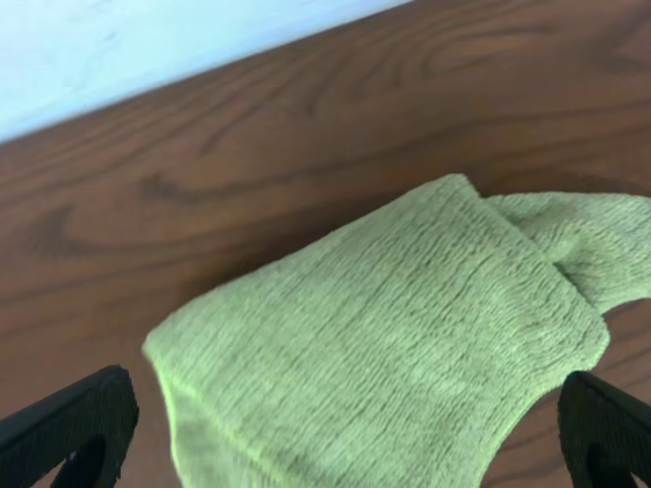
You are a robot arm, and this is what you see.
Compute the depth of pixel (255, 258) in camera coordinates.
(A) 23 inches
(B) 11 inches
B

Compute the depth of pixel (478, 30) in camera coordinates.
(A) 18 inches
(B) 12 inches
B

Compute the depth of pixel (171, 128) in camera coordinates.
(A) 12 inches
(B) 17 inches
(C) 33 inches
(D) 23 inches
A

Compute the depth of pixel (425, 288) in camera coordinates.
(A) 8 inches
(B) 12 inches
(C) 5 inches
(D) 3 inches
A

